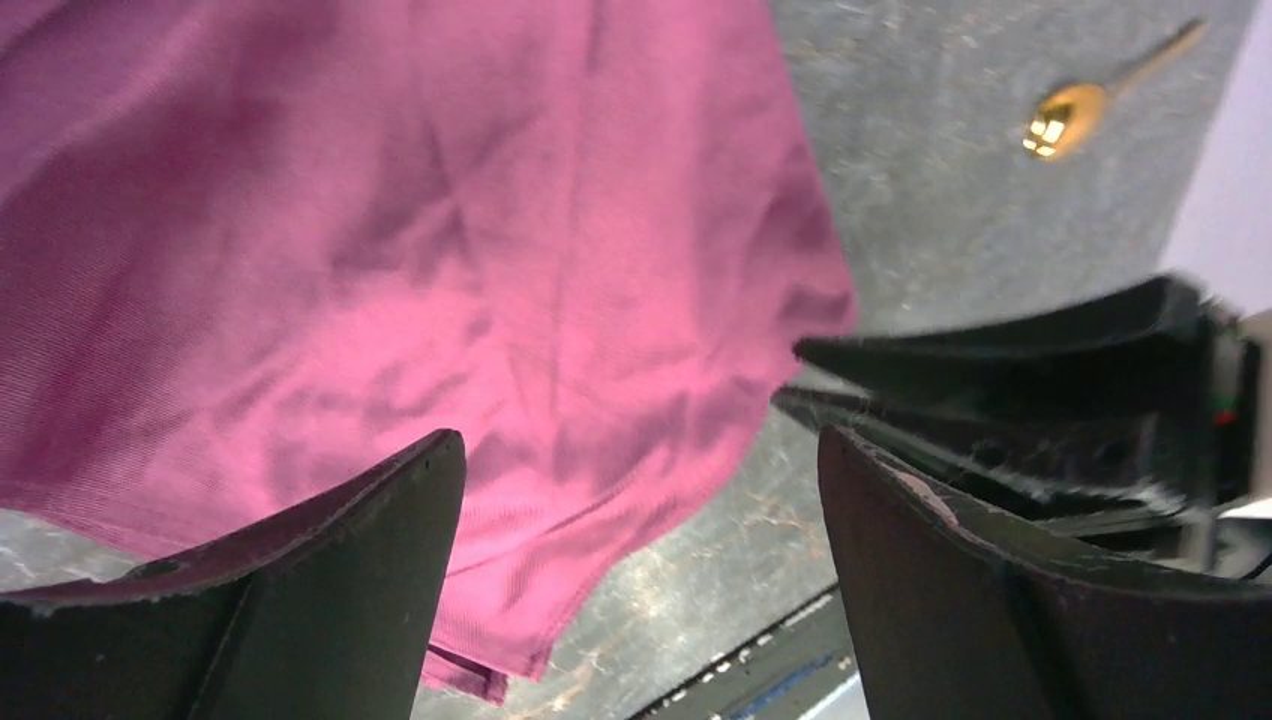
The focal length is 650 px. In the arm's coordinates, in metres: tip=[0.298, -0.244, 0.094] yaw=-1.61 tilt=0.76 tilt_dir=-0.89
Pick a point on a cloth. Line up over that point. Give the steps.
Cloth: at (390, 218)
Spot straight below the gripper: (491, 337)
Offset right in the image ≈ -0.027 m
Offset up in the image ≈ 0.042 m
Image right, in the arm's axes = (cos(yaw), sin(yaw)) = (cos(-1.61), sin(-1.61)) = (-0.039, -0.999)
Image up, in the arm's axes = (-sin(yaw), cos(yaw)) = (0.999, -0.039)
Move = offset right × image right + offset up × image up = -0.027 × (-0.039, -0.999) + 0.042 × (0.999, -0.039) = (0.043, 0.025) m
New position = tip + move = (0.298, -0.244) + (0.043, 0.025) = (0.341, -0.219) m
Distance to move = √(0.043² + 0.025²) = 0.050 m
Lined up before moving (within 0.02 m)? 0.050 ≥ 0.02, so no
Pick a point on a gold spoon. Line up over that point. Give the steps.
Gold spoon: at (1067, 116)
Spot straight below the gripper: (491, 337)
Offset right in the image ≈ 0.353 m
Offset up in the image ≈ 0.058 m
Image right, in the arm's axes = (cos(yaw), sin(yaw)) = (cos(-1.61), sin(-1.61)) = (-0.039, -0.999)
Image up, in the arm's axes = (-sin(yaw), cos(yaw)) = (0.999, -0.039)
Move = offset right × image right + offset up × image up = 0.353 × (-0.039, -0.999) + 0.058 × (0.999, -0.039) = (0.044, -0.355) m
New position = tip + move = (0.298, -0.244) + (0.044, -0.355) = (0.342, -0.599) m
Distance to move = √(0.044² + (-0.355)²) = 0.358 m
Lined up before moving (within 0.02 m)? 0.358 ≥ 0.02, so no
